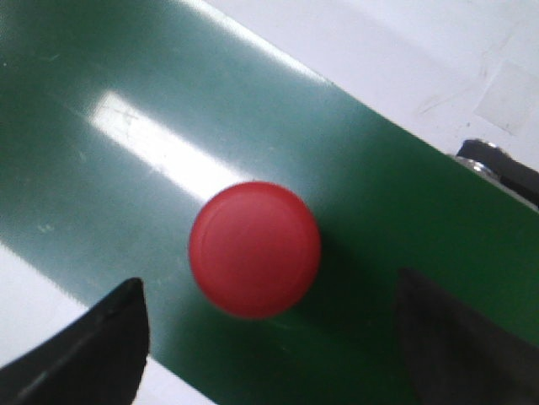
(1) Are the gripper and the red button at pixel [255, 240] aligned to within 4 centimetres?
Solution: Yes
